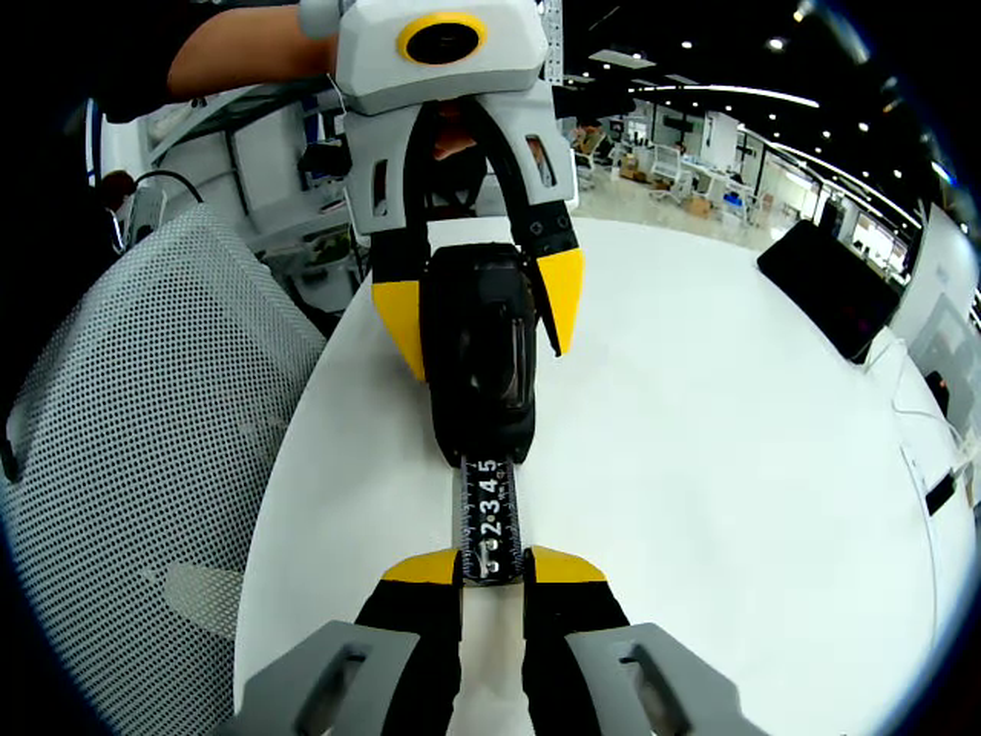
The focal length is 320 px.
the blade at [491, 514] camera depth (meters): 0.128
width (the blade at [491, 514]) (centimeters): 2.2
